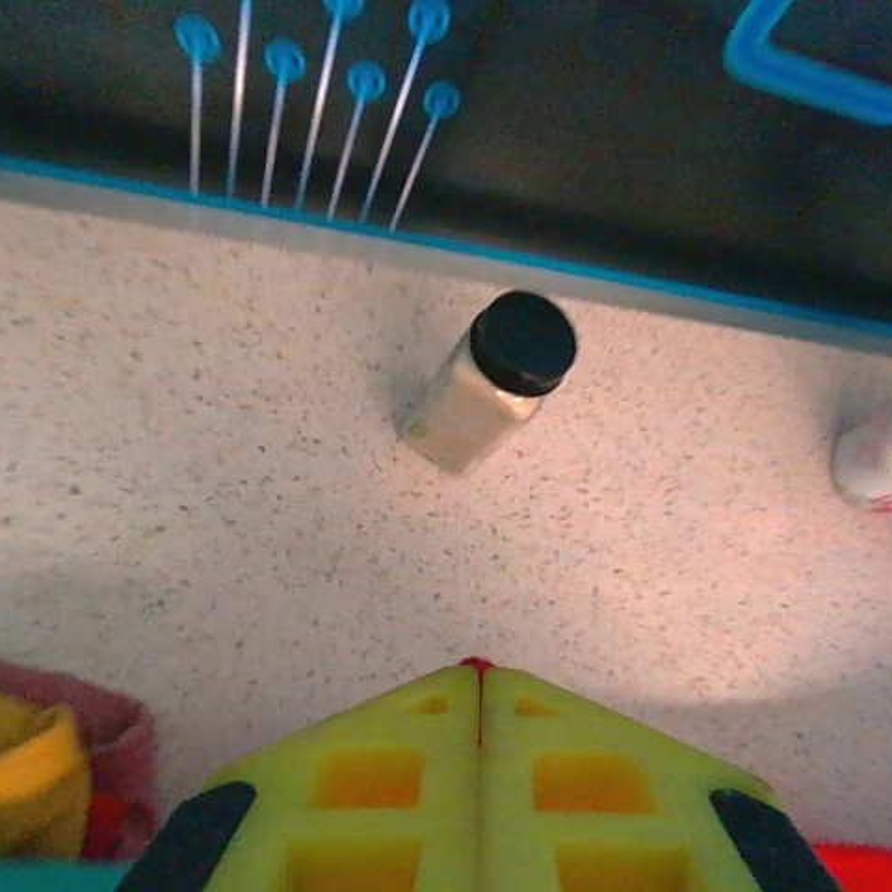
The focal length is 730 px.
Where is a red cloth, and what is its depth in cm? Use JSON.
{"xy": [118, 725], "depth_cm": 27.1}
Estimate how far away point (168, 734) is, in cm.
28.8
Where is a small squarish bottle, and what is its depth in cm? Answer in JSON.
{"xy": [517, 348], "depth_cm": 28.4}
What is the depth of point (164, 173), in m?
0.375
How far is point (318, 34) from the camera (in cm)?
30.9
